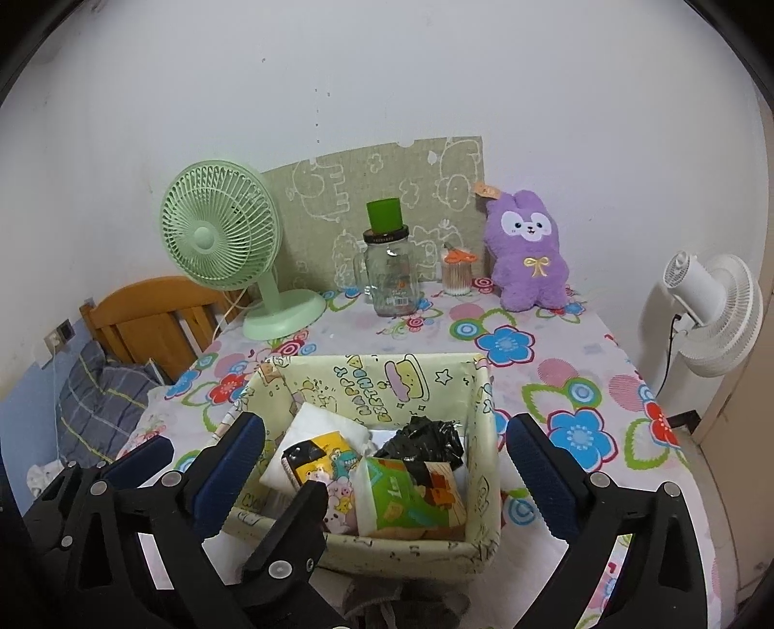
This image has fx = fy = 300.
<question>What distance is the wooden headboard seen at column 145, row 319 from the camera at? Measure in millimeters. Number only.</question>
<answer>725</answer>
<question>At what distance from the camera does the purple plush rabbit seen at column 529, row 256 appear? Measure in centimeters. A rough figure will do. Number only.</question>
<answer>42</answer>
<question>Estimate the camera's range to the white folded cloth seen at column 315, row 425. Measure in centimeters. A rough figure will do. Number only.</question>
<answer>24</answer>
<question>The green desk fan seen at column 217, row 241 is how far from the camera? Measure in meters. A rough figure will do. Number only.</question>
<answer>0.36</answer>
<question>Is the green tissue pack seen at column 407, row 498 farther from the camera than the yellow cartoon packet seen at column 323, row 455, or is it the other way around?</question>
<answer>yellow cartoon packet</answer>
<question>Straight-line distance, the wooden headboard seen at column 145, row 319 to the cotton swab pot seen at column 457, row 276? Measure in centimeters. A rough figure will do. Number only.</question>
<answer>92</answer>
